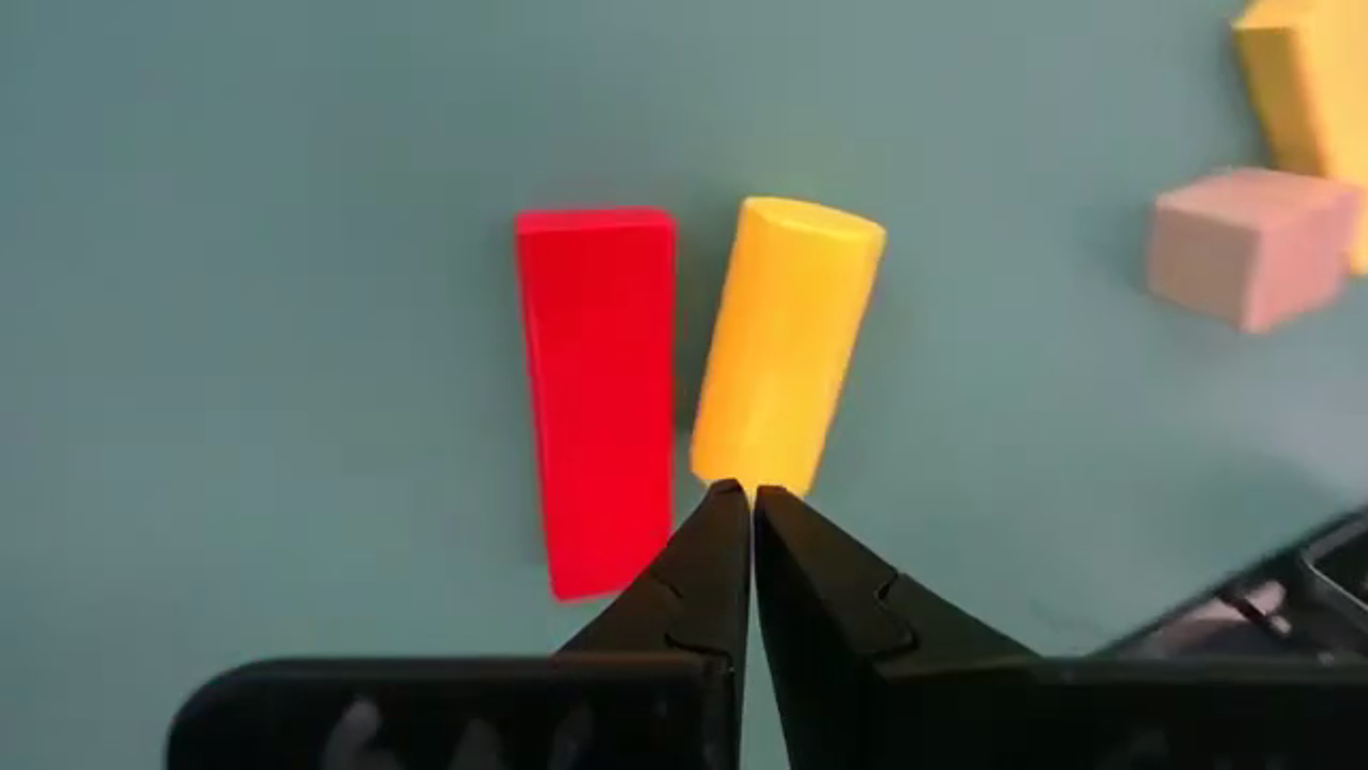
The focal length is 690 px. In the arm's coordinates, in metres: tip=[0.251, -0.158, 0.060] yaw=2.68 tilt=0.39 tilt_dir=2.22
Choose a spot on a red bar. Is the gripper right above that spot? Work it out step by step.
Red bar: pixel (595, 255)
Spot straight below the gripper: (670, 391)
Error right in the picture ≈ -0.013 m
Error up in the picture ≈ 0.031 m
Picture right, in the arm's axes = (cos(yaw), sin(yaw)) = (cos(2.68), sin(2.68)) = (-0.895, 0.445)
Picture up, in the arm's axes = (-sin(yaw), cos(yaw)) = (-0.445, -0.895)
Move = error right · picture right + error up · picture up = -0.013 · (-0.895, 0.445) + 0.031 · (-0.445, -0.895) = (-0.002, -0.034) m
Target = tip + move = (0.251, -0.158) + (-0.002, -0.034) = (0.249, -0.192) m
Distance to move = √((-0.002)² + (-0.034)²) = 0.034 m
Lined up (within 0.02 m)? 0.034 ≥ 0.02, so no
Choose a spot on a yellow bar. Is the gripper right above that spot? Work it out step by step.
Yellow bar: pixel (804, 253)
Spot straight below the gripper: (670, 391)
Error right in the picture ≈ 0.026 m
Error up in the picture ≈ 0.029 m
Picture right, in the arm's axes = (cos(yaw), sin(yaw)) = (cos(2.68), sin(2.68)) = (-0.895, 0.445)
Picture up, in the arm's axes = (-sin(yaw), cos(yaw)) = (-0.445, -0.895)
Move = error right · picture right + error up · picture up = 0.026 · (-0.895, 0.445) + 0.029 · (-0.445, -0.895) = (-0.036, -0.014) m
Target = tip + move = (0.251, -0.158) + (-0.036, -0.014) = (0.215, -0.172) m
Distance to move = √((-0.036)² + (-0.014)²) = 0.039 m
Lined up (within 0.02 m)? 0.039 ≥ 0.02, so no
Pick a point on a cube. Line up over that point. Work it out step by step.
Cube: pixel (1251, 236)
Spot straight below the gripper: (670, 391)
Error right in the picture ≈ 0.137 m
Error up in the picture ≈ 0.023 m
Picture right, in the arm's axes = (cos(yaw), sin(yaw)) = (cos(2.68), sin(2.68)) = (-0.895, 0.445)
Picture up, in the arm's axes = (-sin(yaw), cos(yaw)) = (-0.445, -0.895)
Move = error right · picture right + error up · picture up = 0.137 · (-0.895, 0.445) + 0.023 · (-0.445, -0.895) = (-0.133, 0.040) m
Target = tip + move = (0.251, -0.158) + (-0.133, 0.040) = (0.118, -0.118) m
Distance to move = √((-0.133)² + 0.040²) = 0.139 m
Already lined up (within 0.02 m)? 0.139 ≥ 0.02, so no
